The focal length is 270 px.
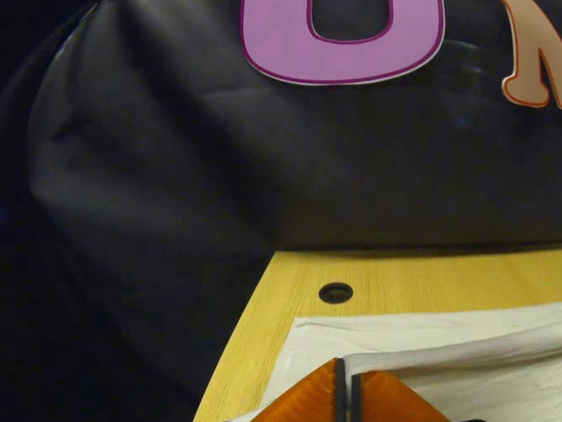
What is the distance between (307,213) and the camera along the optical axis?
0.506m

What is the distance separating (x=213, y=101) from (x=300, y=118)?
16.0 centimetres

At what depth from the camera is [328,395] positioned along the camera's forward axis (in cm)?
8.5

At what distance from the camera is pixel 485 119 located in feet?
1.149

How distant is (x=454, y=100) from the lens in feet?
1.164

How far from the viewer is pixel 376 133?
412mm

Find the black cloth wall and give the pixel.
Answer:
(350, 171)

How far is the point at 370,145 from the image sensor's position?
42.8 centimetres

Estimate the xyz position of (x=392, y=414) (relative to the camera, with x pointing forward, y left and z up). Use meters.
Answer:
(0.063, -0.035, -0.082)

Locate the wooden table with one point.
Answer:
(451, 276)

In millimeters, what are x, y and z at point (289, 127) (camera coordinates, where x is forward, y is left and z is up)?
(442, -8, 162)

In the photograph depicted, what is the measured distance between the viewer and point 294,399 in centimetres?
8.3

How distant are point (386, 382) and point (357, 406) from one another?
0.080 ft

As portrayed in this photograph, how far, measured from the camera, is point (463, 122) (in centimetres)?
36.5

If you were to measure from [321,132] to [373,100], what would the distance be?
0.106 m

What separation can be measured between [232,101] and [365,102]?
0.727ft
